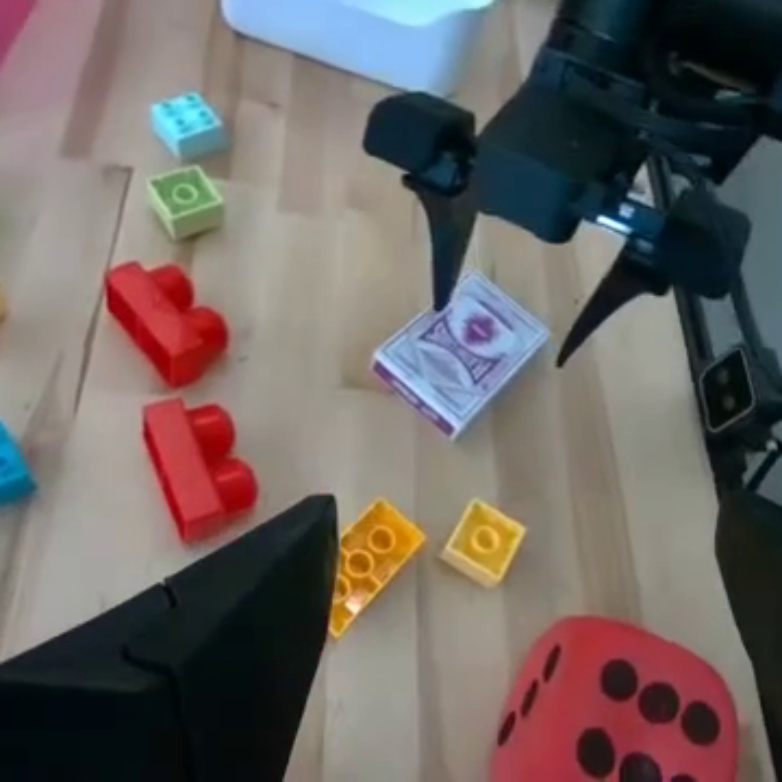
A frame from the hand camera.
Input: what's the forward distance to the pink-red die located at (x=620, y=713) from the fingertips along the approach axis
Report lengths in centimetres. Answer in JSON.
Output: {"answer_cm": 12.1}
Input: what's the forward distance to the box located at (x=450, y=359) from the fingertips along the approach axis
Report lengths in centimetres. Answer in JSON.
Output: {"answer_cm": 29.2}
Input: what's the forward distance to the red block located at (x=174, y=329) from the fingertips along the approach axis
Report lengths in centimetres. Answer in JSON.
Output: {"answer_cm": 24.9}
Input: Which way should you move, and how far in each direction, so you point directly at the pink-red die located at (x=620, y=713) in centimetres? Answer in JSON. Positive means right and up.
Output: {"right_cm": 4.9, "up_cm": -15.6}
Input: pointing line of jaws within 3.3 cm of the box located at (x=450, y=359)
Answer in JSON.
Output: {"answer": false}
